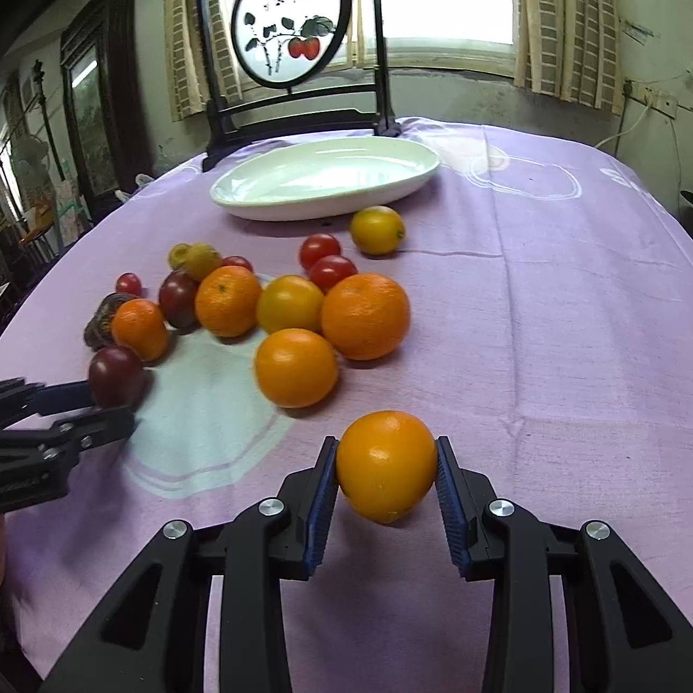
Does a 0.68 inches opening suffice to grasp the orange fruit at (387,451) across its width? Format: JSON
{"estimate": false}
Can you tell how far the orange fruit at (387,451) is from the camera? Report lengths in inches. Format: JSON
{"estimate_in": 4.0}
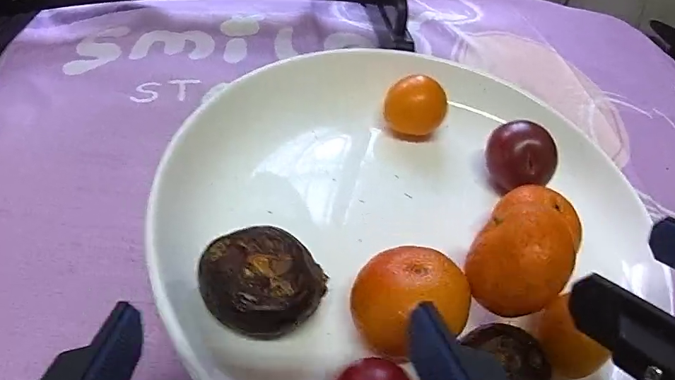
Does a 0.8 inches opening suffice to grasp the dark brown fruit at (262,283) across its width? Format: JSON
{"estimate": false}
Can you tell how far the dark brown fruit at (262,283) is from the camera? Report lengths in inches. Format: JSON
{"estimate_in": 5.7}
